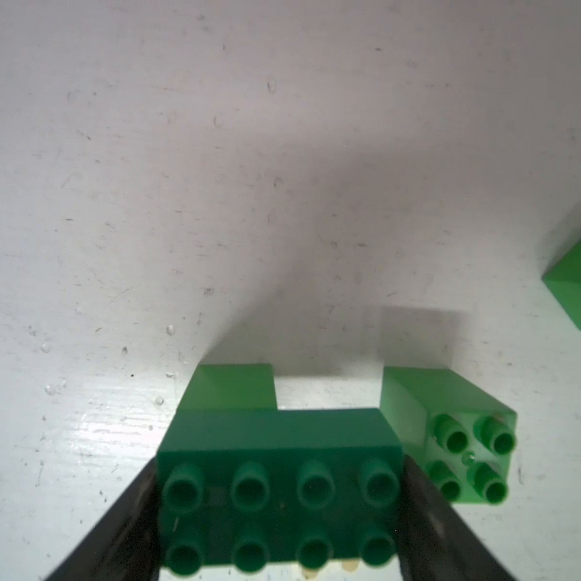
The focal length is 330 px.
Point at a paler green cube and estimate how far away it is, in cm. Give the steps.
Pixel: (232, 387)
Edge pixels: (187, 388), (274, 386)
Apparent size = sqrt((274 - 187)^2 + (388 - 386)^2) = 87 px
Real size: about 3.1 cm
Depth = focal length * real size / apparent size = 330 * 3.1 / 87 = 11.8 cm
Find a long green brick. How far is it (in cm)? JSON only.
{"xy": [271, 435], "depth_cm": 8.6}
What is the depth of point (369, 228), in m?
0.136
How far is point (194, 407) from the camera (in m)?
0.102
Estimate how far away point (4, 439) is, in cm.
13.3
